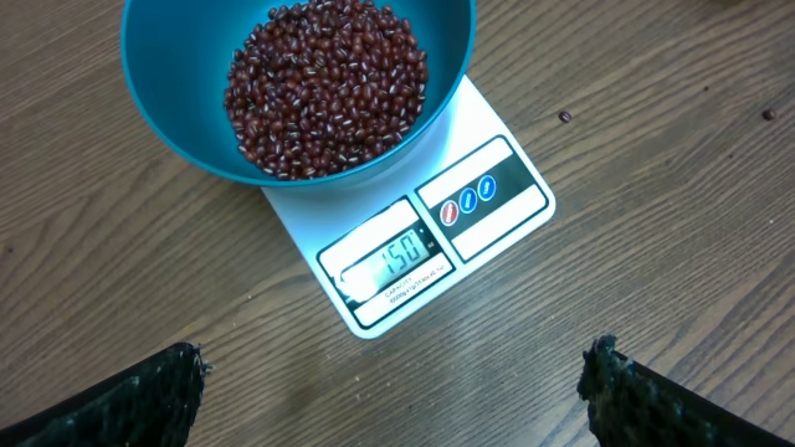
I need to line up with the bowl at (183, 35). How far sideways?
About 117 mm to the left.
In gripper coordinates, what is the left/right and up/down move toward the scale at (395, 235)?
It's 2 mm to the left and 44 mm down.
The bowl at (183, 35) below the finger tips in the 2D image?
No.
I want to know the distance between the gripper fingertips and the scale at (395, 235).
157 mm in a straight line.
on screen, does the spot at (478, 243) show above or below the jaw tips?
In the image, the spot at (478, 243) is above the jaw tips.
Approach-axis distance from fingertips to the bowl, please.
Looks like 169 mm.
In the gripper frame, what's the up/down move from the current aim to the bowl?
69 mm up.
